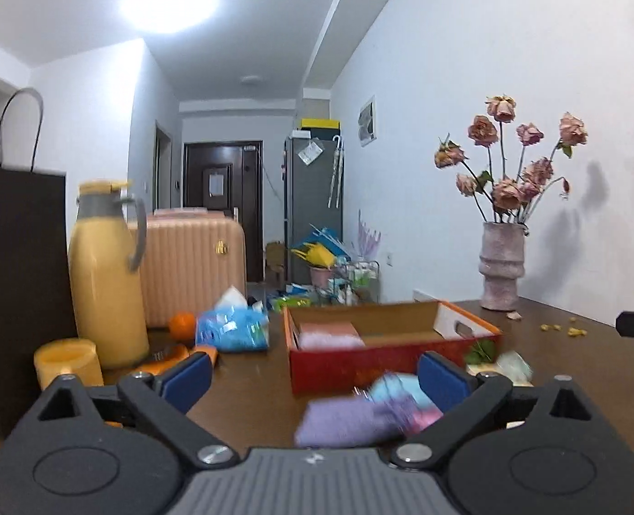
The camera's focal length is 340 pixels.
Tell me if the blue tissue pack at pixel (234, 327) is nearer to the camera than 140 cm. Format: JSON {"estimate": true}
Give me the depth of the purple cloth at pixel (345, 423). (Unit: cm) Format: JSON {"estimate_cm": 31.8}
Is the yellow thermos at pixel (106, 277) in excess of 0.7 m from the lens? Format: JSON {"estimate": false}
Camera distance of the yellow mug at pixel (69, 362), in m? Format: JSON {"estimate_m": 0.328}
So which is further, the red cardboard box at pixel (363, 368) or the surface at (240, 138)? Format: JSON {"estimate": "surface at (240, 138)"}
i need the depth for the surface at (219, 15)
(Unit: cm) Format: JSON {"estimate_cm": 228.3}
